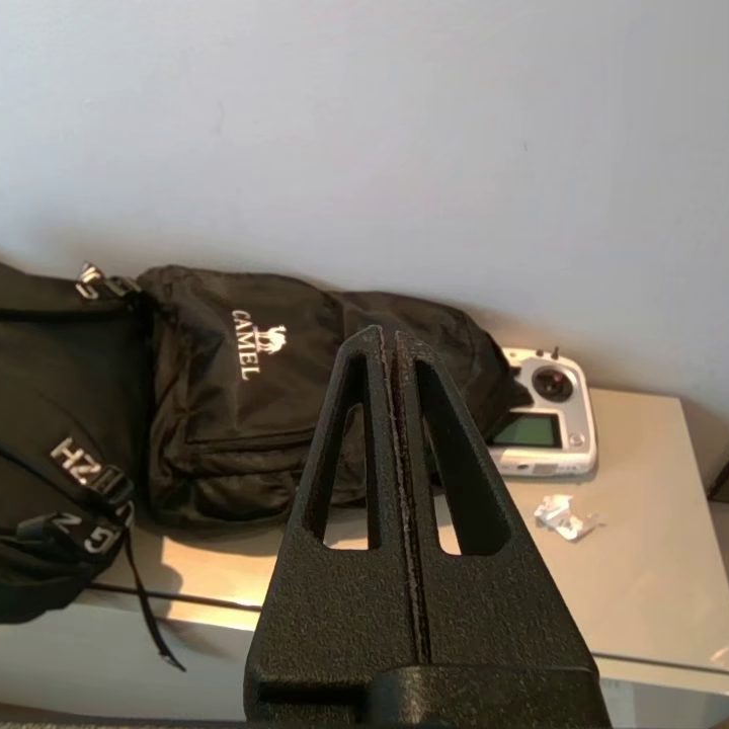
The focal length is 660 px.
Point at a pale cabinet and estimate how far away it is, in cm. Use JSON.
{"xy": [657, 567], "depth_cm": 65.2}
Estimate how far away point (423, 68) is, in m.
0.56
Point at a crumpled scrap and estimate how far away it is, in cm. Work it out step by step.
Position in the image: (563, 517)
Edges: (543, 498), (583, 537)
Size in the image = sqrt((583 - 543)^2 + (537 - 498)^2) = 56 px
Actual size ≈ 5.4 cm
Depth = focal length * actual size / size in the image = 660 * 5.4 / 56 = 63.6 cm
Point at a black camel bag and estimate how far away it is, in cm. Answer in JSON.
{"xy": [251, 396], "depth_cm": 64.4}
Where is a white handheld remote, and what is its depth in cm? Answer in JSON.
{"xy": [546, 426], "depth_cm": 71.8}
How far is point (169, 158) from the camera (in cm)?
66.2
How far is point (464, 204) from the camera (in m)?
0.66
